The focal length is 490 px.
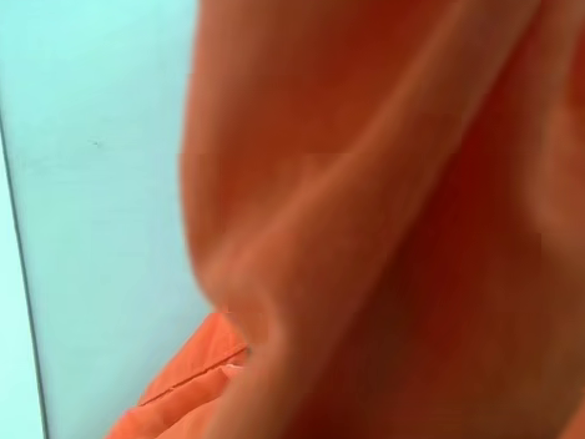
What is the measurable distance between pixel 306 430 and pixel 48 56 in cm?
36.7

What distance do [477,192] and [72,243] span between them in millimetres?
284

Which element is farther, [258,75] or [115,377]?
[115,377]

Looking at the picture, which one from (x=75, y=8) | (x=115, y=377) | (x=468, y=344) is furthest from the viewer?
(x=75, y=8)

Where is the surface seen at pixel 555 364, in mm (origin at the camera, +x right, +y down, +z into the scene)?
(38, 21, 71)

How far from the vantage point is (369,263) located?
0.07m

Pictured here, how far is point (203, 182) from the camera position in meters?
0.09

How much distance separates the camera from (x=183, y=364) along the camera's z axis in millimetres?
216

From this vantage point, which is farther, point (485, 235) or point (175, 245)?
point (175, 245)

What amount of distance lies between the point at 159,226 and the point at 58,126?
11.5 centimetres

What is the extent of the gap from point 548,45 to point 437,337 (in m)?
0.04

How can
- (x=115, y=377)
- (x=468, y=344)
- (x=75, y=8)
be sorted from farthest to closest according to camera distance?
(x=75, y=8) → (x=115, y=377) → (x=468, y=344)

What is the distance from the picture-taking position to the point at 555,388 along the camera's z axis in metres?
0.07

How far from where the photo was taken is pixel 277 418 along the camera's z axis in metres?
0.07

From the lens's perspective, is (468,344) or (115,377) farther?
(115,377)

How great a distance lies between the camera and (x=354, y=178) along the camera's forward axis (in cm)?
6.8

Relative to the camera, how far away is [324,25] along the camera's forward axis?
78 mm

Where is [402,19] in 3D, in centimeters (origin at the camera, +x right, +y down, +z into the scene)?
(1.6, -3.0, 7.3)

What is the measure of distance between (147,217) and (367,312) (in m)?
0.24

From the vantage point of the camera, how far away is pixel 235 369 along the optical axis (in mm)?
166

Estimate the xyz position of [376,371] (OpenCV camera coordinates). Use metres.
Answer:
(0.012, 0.021, 0.068)

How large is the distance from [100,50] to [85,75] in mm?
20

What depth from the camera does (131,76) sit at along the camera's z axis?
32.2cm
